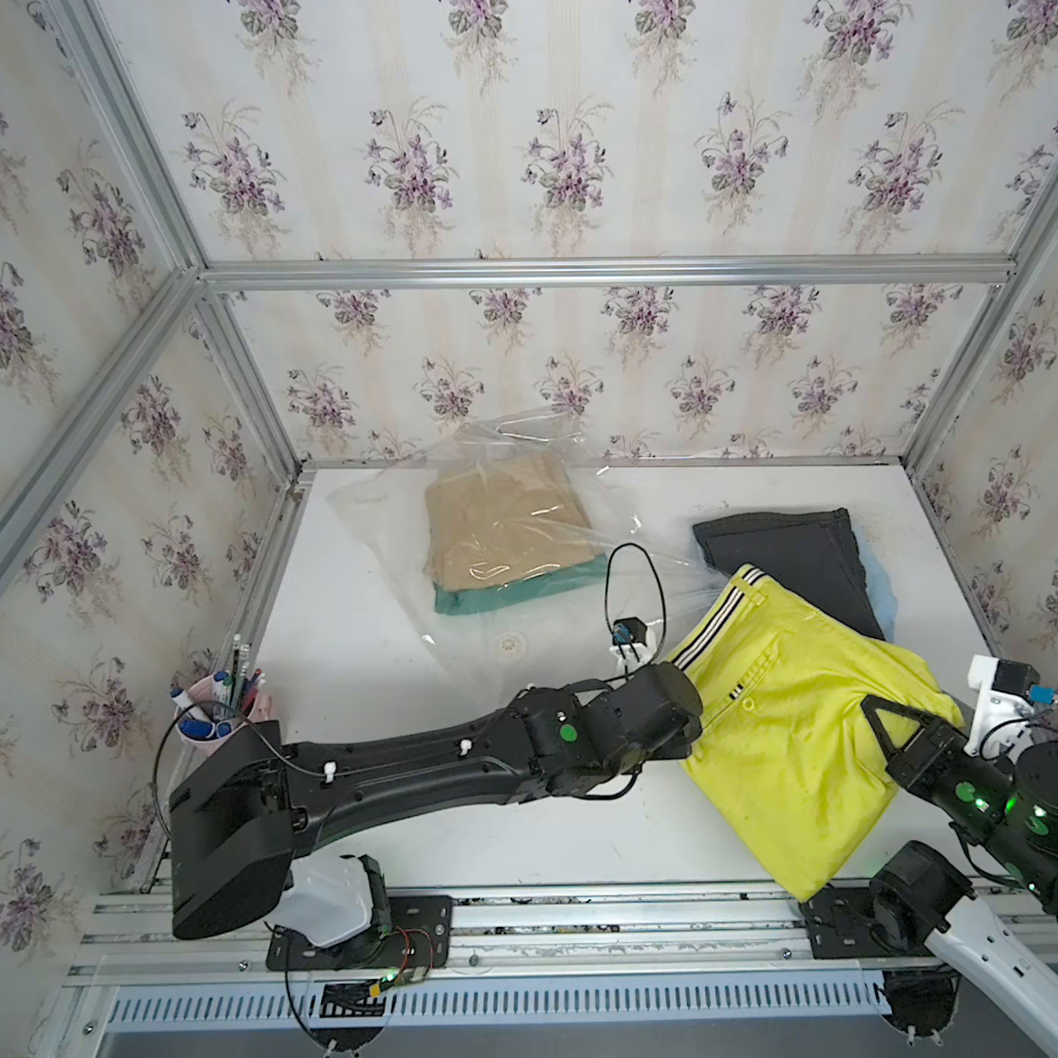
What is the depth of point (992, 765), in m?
0.55
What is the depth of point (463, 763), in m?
0.49
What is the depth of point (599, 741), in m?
0.57
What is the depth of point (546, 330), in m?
1.07
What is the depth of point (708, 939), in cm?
74.7
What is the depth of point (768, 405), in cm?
119.5
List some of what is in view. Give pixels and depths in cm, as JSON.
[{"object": "beige folded trousers", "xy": [509, 519], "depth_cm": 100.3}]
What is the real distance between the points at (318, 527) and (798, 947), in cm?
93.7
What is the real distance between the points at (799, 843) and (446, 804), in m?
0.38
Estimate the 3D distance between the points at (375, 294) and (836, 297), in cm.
72.6
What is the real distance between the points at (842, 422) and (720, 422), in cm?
22.8
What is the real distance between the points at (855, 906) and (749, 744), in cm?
25.3
